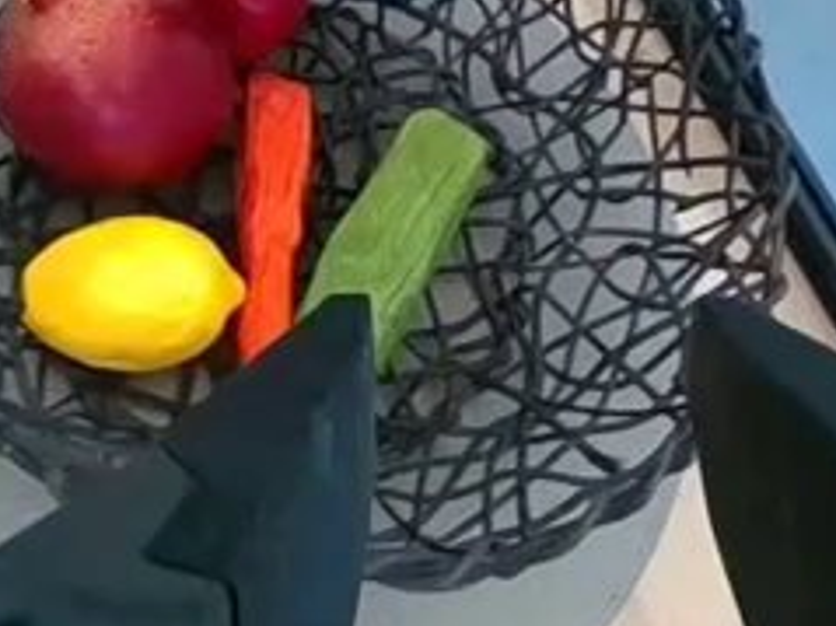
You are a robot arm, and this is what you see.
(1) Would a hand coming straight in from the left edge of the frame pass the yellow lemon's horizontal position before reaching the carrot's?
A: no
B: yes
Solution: B
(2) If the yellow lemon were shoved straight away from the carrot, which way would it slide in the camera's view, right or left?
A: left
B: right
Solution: A
